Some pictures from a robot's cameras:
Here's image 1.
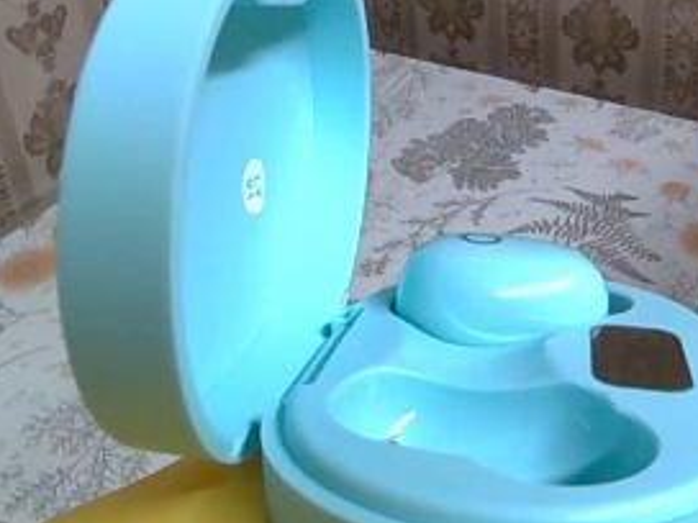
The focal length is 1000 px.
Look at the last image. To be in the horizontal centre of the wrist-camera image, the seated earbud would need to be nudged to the left.
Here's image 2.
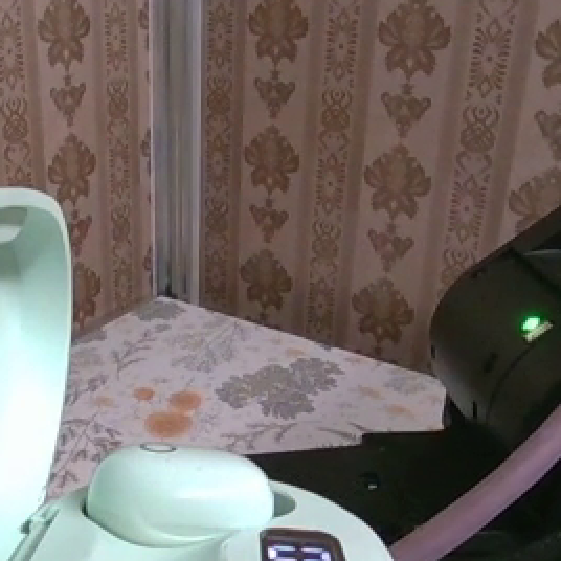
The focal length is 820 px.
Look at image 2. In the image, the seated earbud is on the left.
